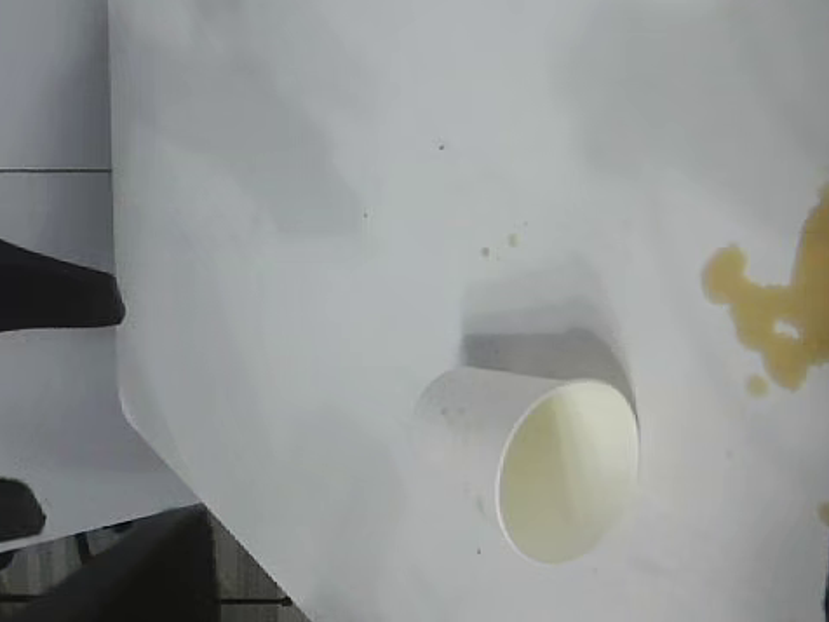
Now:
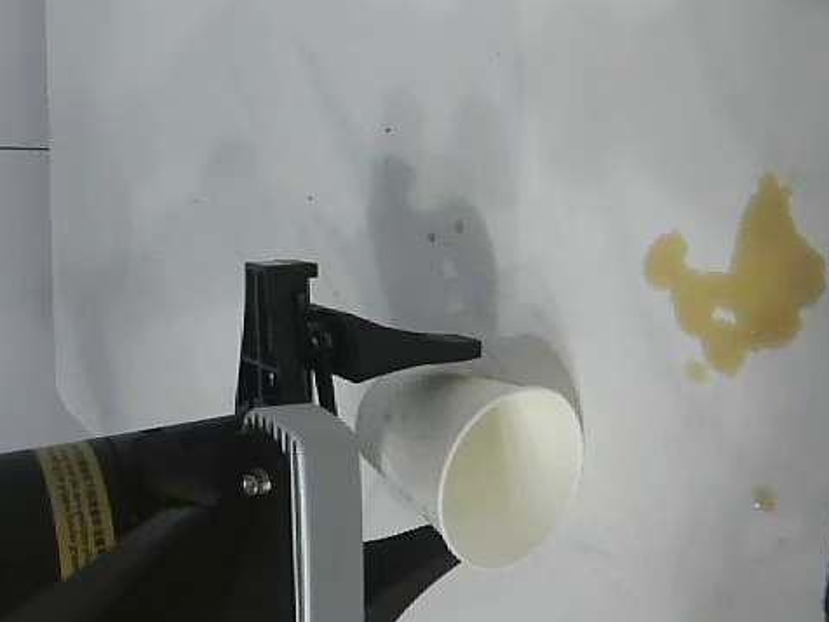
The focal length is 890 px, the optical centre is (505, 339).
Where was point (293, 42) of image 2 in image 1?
[345, 60]
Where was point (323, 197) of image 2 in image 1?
[375, 212]
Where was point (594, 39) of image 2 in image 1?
[648, 51]
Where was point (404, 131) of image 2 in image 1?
[456, 146]
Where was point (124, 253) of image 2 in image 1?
[181, 268]
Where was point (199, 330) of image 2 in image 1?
[255, 343]
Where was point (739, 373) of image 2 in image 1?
[801, 387]
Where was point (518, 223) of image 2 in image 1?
[571, 237]
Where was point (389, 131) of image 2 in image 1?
[441, 148]
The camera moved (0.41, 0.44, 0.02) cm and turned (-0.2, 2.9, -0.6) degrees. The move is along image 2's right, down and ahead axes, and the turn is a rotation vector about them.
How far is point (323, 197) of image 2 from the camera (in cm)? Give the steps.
Match in image 1: (375, 212)
Lens distortion: small
Corrected for the turn = (375, 212) rotated by (0.2, -2.9, 0.6) degrees = (330, 206)
Parallax in y = 206 − 197 = 9 px, too small to triangulate
Estimated depth ≈ 47.0 cm
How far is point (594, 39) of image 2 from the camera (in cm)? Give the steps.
Match in image 1: (648, 51)
Lens distortion: small
Corrected for the turn = (648, 51) rotated by (0.2, -2.9, 0.6) degrees = (605, 51)
Parallax in y = 51 − 39 = 12 px
Pixels from centre = 51 − 339 = -288 px
Depth = (focal length × move down − pixels from centre × move ahead) / parallax = (890 × 0.44 − (-288) × 0.02) / 12 = (391.6 − (-5.76)) / 12 = 397.36 / 12 = 33.1 cm
